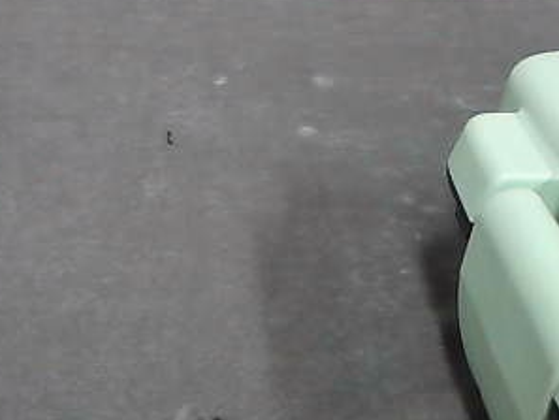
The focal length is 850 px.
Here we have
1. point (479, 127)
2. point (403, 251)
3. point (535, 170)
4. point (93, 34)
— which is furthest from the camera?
point (93, 34)

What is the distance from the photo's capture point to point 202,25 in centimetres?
62.0

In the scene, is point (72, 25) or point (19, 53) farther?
point (72, 25)

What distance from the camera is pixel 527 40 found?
2.011 ft

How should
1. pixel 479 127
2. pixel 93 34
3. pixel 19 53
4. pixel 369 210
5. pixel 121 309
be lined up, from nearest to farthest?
pixel 479 127
pixel 121 309
pixel 369 210
pixel 19 53
pixel 93 34

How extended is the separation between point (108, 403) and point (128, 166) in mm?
172

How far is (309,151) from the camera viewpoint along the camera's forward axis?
18.03 inches

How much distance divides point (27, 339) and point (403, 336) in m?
0.143

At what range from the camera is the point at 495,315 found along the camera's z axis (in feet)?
0.864

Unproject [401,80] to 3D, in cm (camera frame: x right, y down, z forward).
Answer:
(7.5, -8.0, 54.5)

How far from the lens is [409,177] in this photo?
0.438 metres

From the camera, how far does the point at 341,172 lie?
439 millimetres

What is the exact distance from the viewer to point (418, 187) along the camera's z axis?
1.407 ft

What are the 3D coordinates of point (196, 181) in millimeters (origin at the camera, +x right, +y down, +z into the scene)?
(-41, -14, 424)

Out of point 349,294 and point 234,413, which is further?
point 349,294

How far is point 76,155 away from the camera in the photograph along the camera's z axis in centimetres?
44.1

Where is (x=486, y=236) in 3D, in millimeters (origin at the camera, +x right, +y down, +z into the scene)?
(64, 8, 274)

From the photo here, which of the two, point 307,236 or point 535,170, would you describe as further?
point 307,236

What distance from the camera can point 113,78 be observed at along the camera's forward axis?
20.88 inches

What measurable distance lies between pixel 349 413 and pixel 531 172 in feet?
0.325

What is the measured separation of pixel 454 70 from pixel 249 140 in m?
0.165

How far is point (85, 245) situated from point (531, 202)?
0.191m

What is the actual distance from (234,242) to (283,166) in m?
0.076
